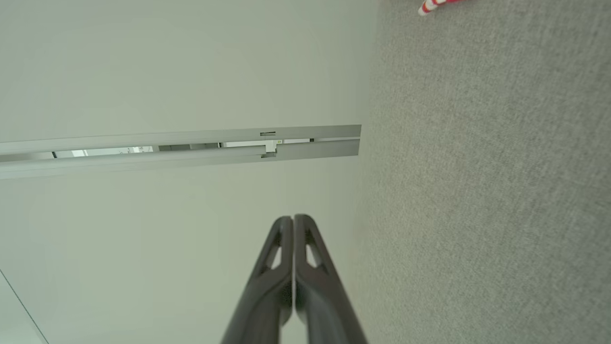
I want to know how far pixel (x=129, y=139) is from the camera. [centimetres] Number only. 70.7
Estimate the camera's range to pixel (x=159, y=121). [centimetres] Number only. 71.0
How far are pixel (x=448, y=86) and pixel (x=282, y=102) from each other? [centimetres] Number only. 52.8
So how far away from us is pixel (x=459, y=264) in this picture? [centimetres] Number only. 22.4
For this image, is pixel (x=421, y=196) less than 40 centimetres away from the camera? Yes.
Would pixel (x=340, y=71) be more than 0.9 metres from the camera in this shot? No.
